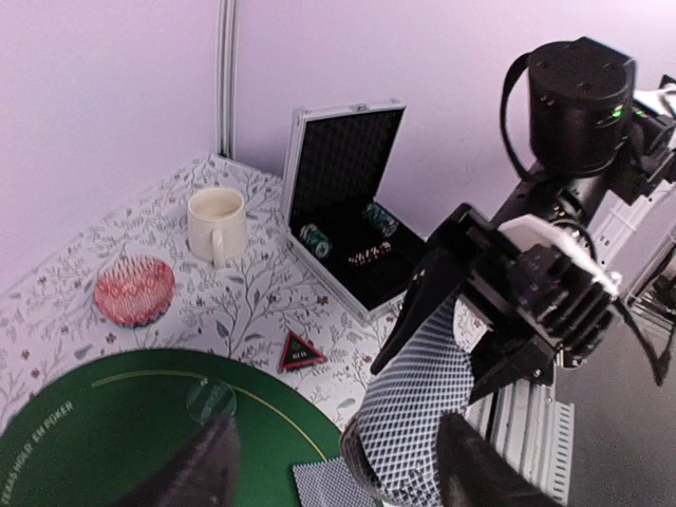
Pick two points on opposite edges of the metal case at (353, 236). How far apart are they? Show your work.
Actual size ≈ 30.5 cm
Endpoints: (335, 108), (366, 322)
Size in pixels = sqrt((366 - 335)^2 + (322 - 108)^2) = 216 px
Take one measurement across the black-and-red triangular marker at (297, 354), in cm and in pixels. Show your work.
Actual size ≈ 5.2 cm
Endpoints: (283, 350), (321, 362)
Size in pixels = sqrt((321 - 283)^2 + (362 - 350)^2) = 40 px
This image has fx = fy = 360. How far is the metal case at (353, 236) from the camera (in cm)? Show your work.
Distance = focal length * actual size / size in pixels = 360 * 30.5 / 216 = 50.8 cm
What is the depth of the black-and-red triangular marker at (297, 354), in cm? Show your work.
Distance = focal length * actual size / size in pixels = 360 * 5.2 / 40 = 46.8 cm
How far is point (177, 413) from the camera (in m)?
0.363
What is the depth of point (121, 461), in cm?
30.3
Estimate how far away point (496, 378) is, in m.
0.171
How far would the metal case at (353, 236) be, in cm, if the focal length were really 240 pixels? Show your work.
Distance = focal length * actual size / size in pixels = 240 * 30.5 / 216 = 33.9 cm
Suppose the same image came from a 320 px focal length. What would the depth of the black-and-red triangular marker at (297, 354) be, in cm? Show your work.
Distance = focal length * actual size / size in pixels = 320 * 5.2 / 40 = 41.6 cm
